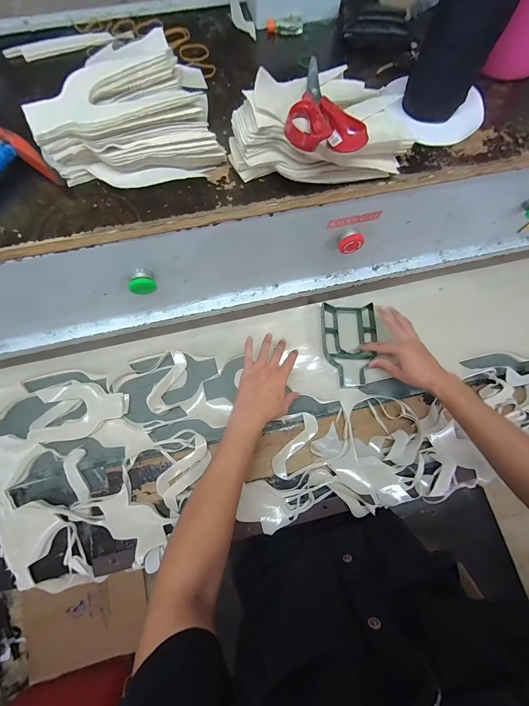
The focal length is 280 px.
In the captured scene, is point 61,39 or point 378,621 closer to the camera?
point 378,621

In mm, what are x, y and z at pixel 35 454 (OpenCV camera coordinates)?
(-451, 200, 558)

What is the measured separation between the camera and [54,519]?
545 mm

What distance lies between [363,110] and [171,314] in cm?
41.5

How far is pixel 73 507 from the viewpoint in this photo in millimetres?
549

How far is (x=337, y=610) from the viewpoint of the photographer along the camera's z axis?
0.858 ft

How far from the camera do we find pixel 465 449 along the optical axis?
0.547m

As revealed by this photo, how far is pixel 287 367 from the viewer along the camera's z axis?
1.719 ft

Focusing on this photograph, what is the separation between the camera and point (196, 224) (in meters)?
0.347

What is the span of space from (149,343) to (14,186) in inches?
12.55

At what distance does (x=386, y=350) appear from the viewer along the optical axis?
546 millimetres

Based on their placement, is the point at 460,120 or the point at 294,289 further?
the point at 294,289

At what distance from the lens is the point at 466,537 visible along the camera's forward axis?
1378mm

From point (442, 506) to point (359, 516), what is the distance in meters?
1.263

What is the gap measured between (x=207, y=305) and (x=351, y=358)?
1.033 ft

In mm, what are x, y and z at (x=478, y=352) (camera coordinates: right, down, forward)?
(491, -2, 648)

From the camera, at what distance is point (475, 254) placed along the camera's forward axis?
0.575m

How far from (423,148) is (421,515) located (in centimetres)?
162.2

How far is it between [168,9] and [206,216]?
1.409 feet

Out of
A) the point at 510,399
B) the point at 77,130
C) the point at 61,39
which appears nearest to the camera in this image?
the point at 77,130

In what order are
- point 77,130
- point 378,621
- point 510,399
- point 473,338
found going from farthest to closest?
point 473,338 > point 510,399 > point 77,130 > point 378,621

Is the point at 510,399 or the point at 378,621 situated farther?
the point at 510,399

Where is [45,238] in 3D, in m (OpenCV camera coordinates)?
(-0.254, -0.133, 0.327)
